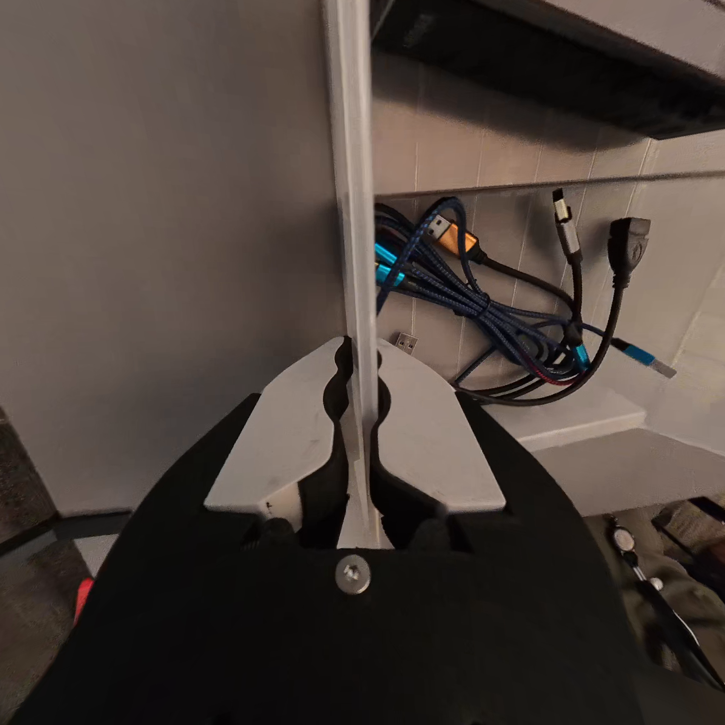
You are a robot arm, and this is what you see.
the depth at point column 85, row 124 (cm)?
Approximately 11.9cm
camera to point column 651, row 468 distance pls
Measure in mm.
Approximately 336mm
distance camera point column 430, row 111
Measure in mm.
Approximately 142mm
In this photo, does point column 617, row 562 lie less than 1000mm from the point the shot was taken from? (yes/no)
Yes
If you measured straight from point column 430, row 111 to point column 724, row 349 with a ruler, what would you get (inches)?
Approximately 12.8in
